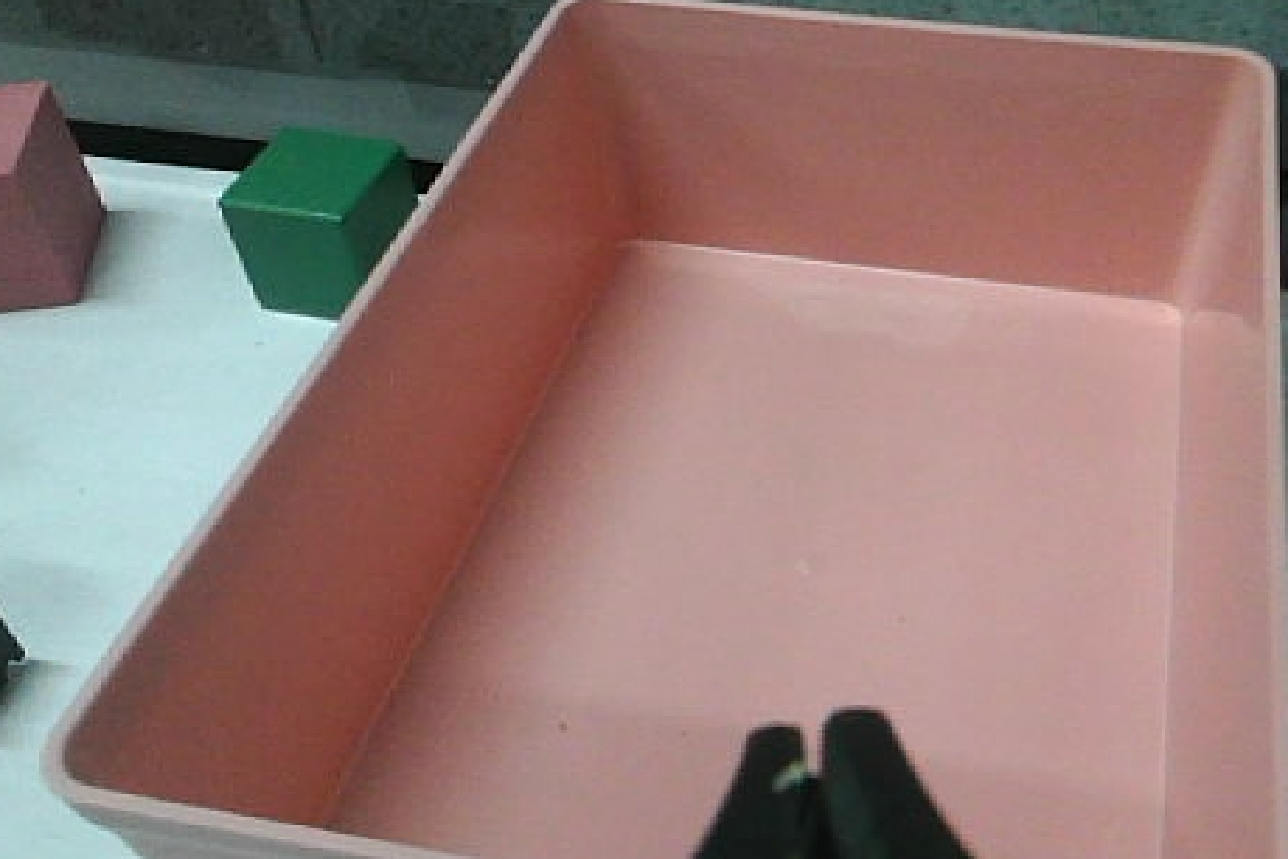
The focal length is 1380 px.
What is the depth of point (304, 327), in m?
0.51
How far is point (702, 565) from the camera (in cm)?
42.9
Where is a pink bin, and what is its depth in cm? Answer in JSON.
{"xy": [806, 366], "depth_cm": 49.2}
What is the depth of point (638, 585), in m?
0.42
